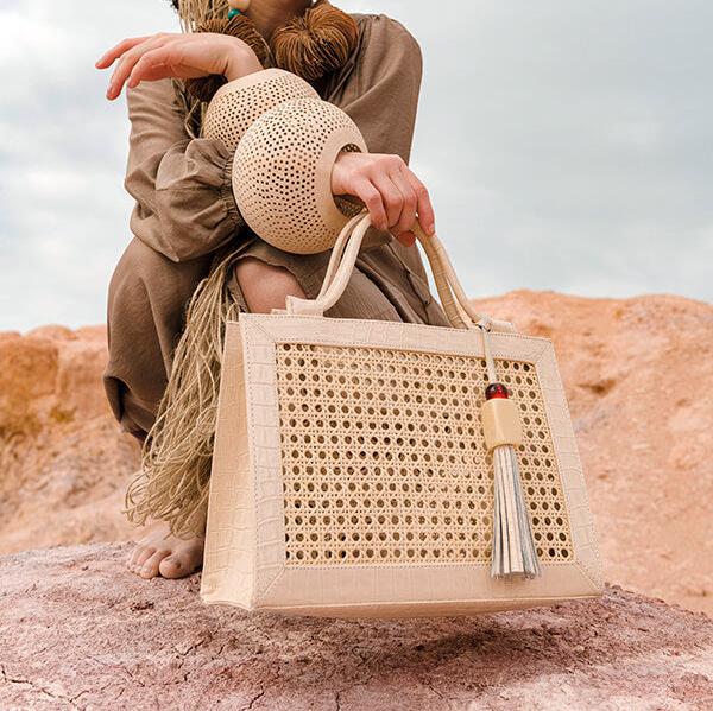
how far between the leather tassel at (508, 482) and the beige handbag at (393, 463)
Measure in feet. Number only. 0.4
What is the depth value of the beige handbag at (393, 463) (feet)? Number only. 4.1
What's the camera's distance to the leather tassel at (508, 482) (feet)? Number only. 4.2
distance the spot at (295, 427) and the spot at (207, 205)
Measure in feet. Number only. 1.2
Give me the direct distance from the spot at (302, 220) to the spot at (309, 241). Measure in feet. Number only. 0.1
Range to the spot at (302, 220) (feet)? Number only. 4.6
